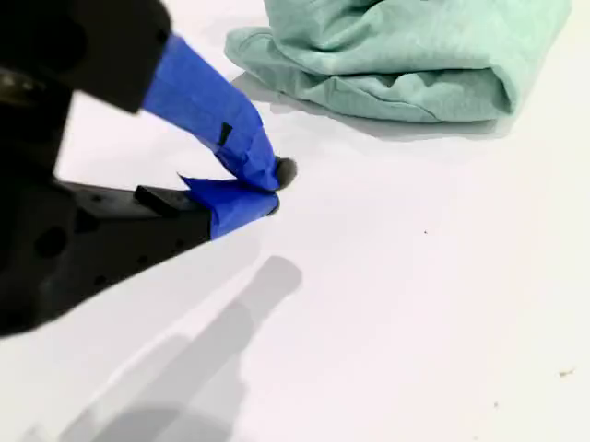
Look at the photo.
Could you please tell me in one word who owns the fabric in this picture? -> Unknown
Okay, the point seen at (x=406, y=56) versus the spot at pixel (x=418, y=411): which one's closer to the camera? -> The spot at pixel (x=418, y=411)
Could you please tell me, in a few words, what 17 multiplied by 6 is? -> It is 102
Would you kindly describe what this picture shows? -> A black robotic gripper with blue-covered fingertips is held over a white surface, near a crumpled piece of pale green fabric.
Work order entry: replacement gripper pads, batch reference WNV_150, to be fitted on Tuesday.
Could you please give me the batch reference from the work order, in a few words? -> WNV_150
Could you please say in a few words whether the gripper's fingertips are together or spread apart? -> Close together
